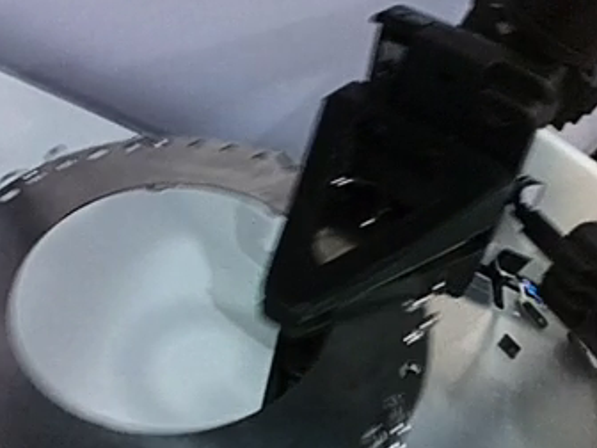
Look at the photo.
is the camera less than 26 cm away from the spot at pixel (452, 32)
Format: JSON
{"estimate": true}

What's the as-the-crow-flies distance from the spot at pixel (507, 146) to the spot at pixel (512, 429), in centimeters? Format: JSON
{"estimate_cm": 58.8}

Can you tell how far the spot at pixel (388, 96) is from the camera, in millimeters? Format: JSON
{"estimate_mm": 203}

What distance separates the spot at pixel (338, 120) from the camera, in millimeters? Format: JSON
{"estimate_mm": 197}

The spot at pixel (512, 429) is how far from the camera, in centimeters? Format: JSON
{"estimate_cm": 66.8}

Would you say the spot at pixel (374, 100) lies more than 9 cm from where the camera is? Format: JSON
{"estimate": true}

